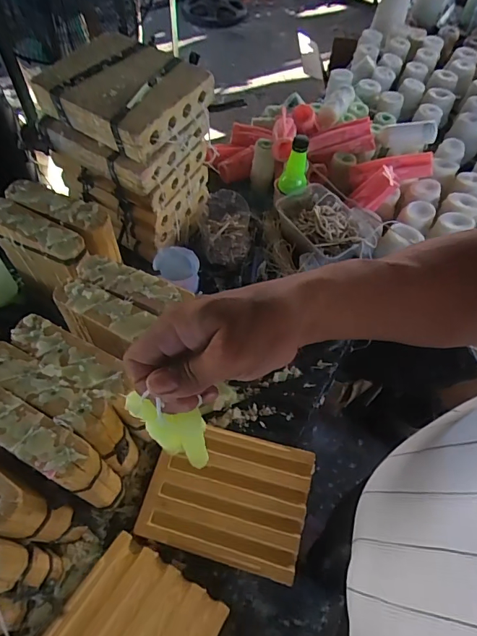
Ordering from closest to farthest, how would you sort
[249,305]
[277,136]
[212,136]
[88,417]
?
[249,305]
[88,417]
[277,136]
[212,136]

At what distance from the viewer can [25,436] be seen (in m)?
0.42

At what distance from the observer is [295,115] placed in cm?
95.5

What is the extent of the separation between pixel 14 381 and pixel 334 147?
2.572ft

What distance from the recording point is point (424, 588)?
24.3 centimetres

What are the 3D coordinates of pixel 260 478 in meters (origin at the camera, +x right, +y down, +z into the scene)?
(0.031, 0.226, 0.591)

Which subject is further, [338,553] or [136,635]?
[338,553]

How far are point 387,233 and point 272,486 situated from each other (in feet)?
1.65

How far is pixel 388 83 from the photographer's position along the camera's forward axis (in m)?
1.13

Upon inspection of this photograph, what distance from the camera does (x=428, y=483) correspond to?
0.896 feet

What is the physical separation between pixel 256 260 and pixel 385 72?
2.327ft

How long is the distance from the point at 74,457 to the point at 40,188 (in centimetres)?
42.1

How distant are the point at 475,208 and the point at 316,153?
343 mm

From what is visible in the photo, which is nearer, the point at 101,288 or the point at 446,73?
the point at 101,288

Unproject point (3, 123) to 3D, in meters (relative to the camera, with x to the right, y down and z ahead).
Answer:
(-0.999, -0.827, 1.786)

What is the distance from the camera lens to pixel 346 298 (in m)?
0.32

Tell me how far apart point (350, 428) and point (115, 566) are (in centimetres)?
109.4

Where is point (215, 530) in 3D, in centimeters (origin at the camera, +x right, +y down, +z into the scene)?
(-3.0, 28.2, 55.9)

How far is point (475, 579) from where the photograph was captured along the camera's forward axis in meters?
0.22

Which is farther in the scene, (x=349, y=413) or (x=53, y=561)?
(x=349, y=413)

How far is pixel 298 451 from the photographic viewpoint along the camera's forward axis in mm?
606

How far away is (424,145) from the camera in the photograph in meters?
0.96

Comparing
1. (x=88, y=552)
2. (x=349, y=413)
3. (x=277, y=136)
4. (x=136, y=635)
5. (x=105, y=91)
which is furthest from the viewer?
(x=349, y=413)
